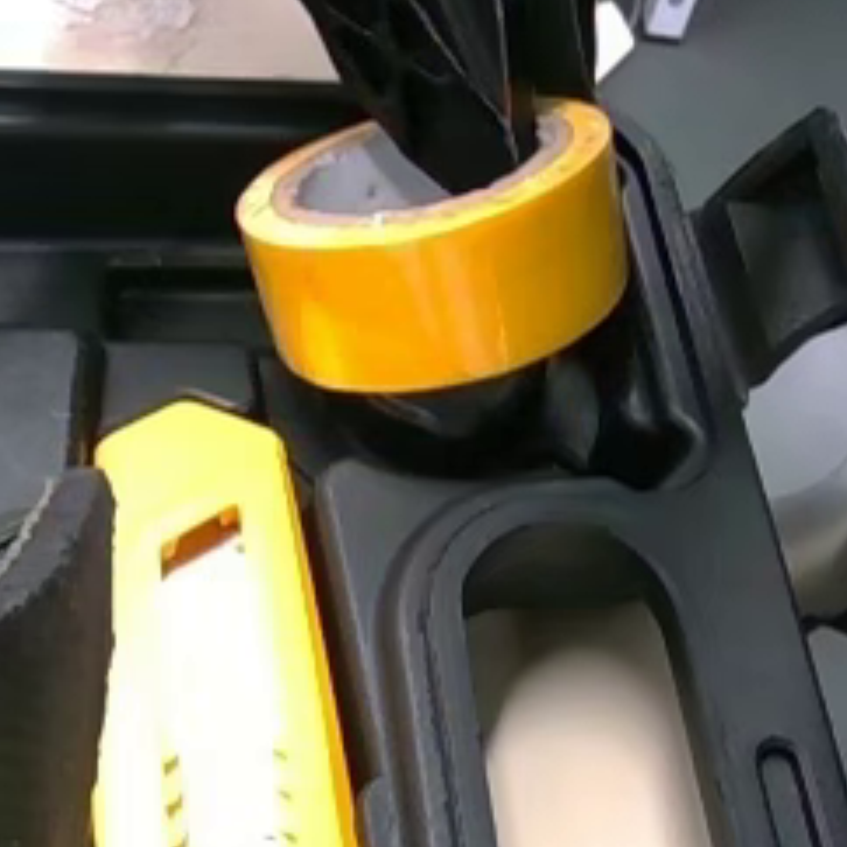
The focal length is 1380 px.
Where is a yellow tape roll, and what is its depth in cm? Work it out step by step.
Pixel: (432, 250)
Edge pixels: (258, 282), (623, 219)
Span in the image = √((623 − 258)² + (282 − 219)²) = 370 px
True span ≈ 4.8 cm
Distance from the camera = focal length × true span ÷ span in the image = 1380 × 4.8 ÷ 370 = 17.9 cm
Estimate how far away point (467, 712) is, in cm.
16.1
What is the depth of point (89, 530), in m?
0.092
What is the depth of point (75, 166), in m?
0.205
